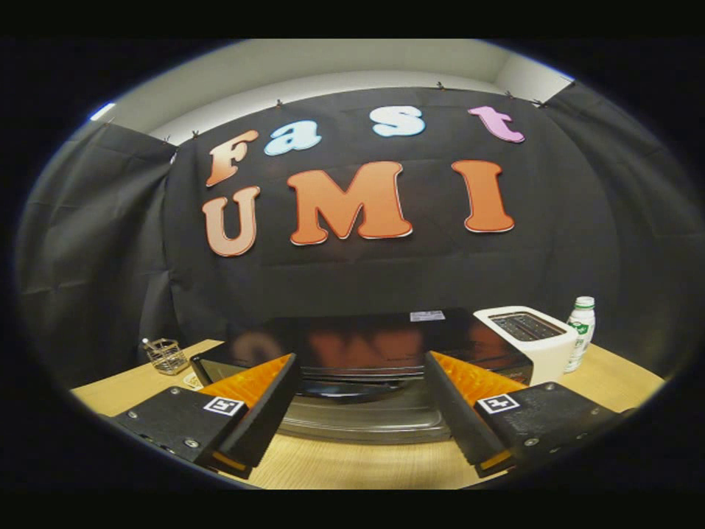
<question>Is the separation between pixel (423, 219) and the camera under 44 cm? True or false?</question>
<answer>false</answer>
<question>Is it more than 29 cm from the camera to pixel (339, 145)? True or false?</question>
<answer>true</answer>
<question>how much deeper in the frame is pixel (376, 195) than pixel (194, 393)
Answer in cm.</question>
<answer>about 57.3 cm</answer>
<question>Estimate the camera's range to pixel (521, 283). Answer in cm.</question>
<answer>about 59.2 cm</answer>
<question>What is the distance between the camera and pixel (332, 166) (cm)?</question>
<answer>about 67.3 cm</answer>
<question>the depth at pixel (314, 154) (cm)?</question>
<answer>about 68.0 cm</answer>
